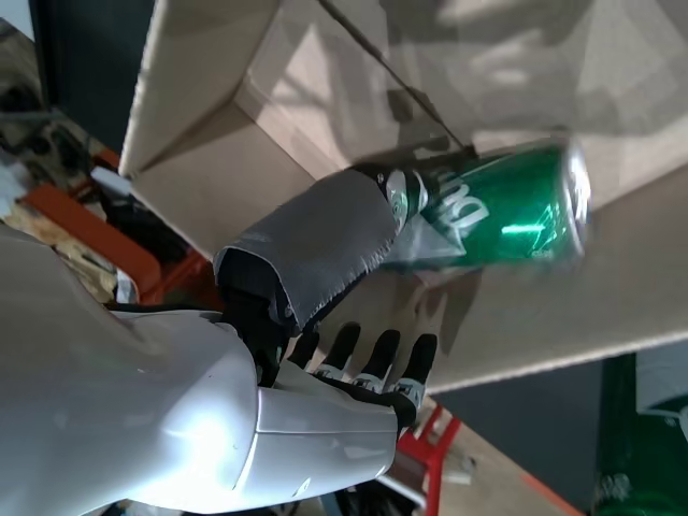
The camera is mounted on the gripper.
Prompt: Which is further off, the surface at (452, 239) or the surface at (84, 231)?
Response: The surface at (84, 231).

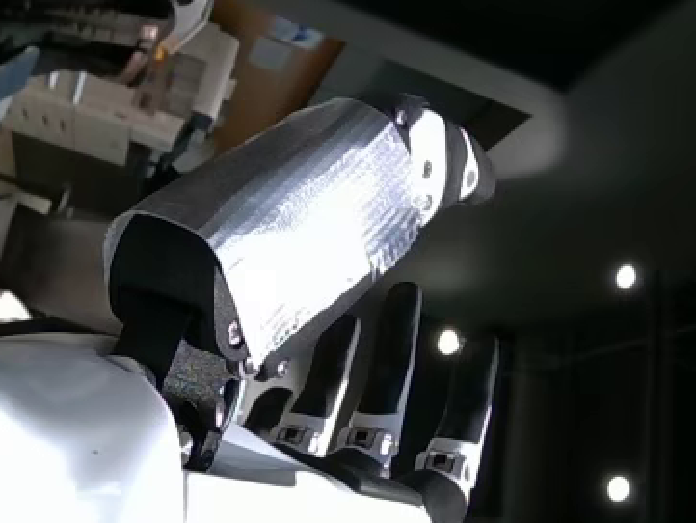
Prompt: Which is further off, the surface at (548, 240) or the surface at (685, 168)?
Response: The surface at (548, 240).

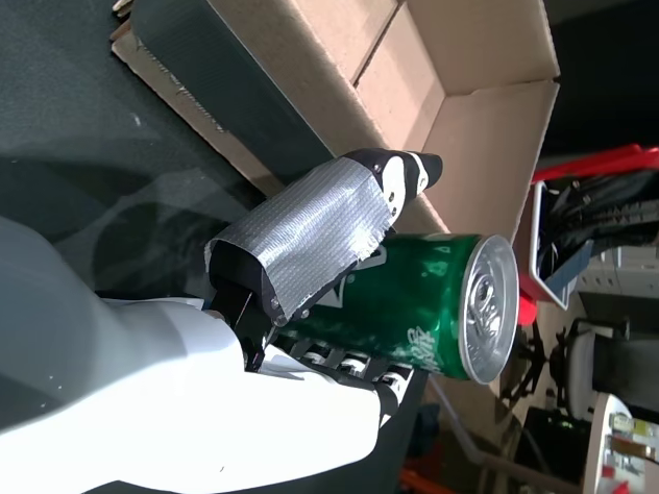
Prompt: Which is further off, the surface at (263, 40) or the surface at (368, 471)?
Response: The surface at (368, 471).

